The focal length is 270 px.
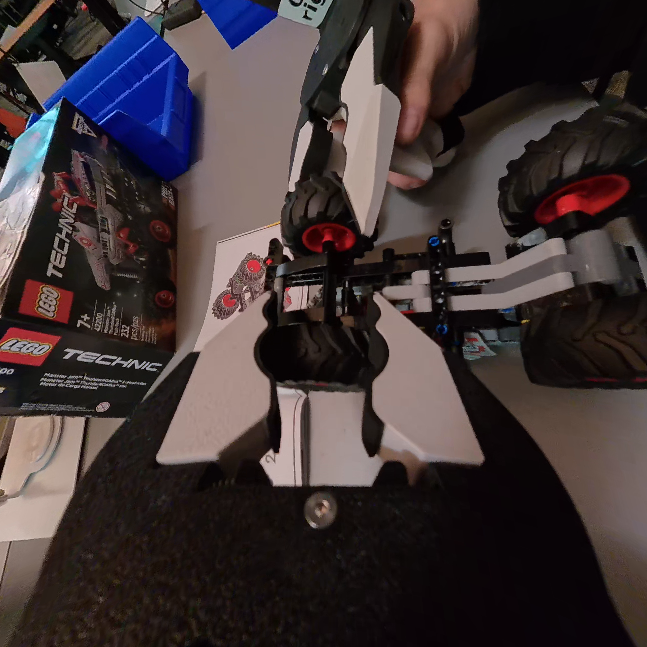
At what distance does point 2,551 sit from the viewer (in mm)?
331

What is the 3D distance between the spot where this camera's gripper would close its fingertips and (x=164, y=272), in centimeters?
27.1

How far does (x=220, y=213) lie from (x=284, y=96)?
0.186m

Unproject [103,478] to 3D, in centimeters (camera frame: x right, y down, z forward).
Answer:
(-4.7, 3.3, 5.8)

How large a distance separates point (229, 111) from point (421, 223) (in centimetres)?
37.7

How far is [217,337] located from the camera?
0.328 ft

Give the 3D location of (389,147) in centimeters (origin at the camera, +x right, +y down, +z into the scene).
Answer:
(3.1, -8.2, 12.6)

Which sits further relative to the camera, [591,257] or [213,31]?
[213,31]

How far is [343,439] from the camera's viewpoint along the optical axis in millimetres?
210

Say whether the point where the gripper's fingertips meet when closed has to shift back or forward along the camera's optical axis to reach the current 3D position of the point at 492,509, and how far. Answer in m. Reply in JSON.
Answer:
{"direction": "back", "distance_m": 0.099}

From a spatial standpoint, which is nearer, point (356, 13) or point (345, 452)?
point (356, 13)

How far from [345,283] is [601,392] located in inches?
6.41

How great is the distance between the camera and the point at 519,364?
7.02 inches

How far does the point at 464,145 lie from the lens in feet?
0.788

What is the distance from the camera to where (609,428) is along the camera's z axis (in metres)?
0.153

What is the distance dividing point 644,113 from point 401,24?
0.339ft

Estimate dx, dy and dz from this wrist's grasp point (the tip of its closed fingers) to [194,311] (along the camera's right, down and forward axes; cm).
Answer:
(-15.1, 0.0, 16.7)

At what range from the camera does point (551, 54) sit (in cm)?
18.3

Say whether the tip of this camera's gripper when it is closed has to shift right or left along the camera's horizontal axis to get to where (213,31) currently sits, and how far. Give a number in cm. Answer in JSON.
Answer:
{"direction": "left", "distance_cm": 21.4}

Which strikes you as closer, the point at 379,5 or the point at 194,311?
the point at 379,5

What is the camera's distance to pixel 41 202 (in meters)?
0.235

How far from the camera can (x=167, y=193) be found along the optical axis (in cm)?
38.6

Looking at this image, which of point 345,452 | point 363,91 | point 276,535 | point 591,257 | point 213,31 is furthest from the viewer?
point 213,31

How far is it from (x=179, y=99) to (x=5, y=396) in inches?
17.43

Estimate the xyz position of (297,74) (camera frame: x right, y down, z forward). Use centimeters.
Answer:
(-3.6, -34.1, 37.2)

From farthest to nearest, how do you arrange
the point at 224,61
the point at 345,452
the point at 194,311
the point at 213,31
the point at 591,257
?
the point at 213,31
the point at 224,61
the point at 194,311
the point at 345,452
the point at 591,257

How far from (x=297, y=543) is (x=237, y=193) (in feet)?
1.254
